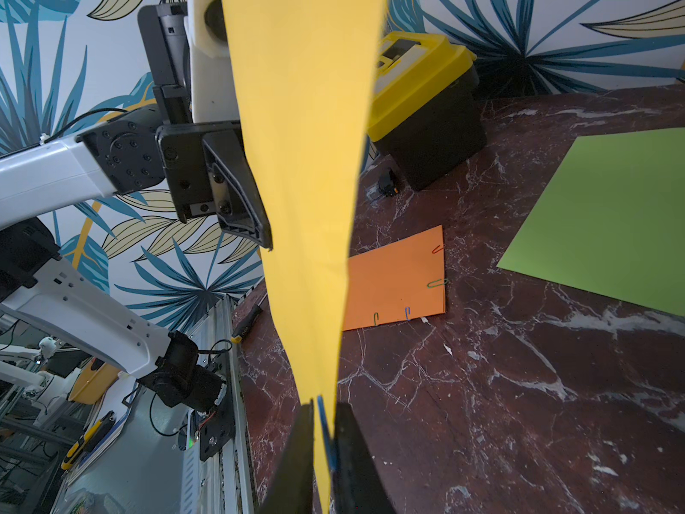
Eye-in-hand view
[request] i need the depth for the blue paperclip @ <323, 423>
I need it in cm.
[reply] Around 8.6 centimeters.
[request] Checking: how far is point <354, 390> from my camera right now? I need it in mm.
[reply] Around 381 millimeters.
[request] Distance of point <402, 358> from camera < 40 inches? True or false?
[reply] True.
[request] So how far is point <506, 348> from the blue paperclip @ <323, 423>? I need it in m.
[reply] Around 0.285 meters.
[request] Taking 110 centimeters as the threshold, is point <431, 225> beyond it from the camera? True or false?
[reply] False.
